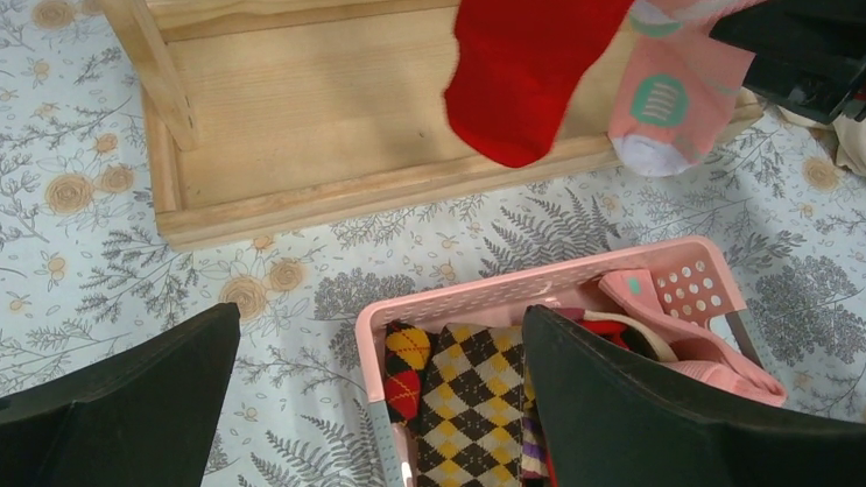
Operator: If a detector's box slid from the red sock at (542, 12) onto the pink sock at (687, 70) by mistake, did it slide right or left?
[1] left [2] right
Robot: 2
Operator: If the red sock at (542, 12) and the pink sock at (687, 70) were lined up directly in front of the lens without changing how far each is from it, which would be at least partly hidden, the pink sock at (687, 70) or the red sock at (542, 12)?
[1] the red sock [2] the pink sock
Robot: 2
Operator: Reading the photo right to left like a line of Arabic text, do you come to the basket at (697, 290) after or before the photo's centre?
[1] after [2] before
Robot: 2
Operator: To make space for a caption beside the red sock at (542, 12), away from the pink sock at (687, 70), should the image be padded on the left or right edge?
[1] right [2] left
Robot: 2
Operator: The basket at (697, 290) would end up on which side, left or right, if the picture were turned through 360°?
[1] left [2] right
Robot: 2
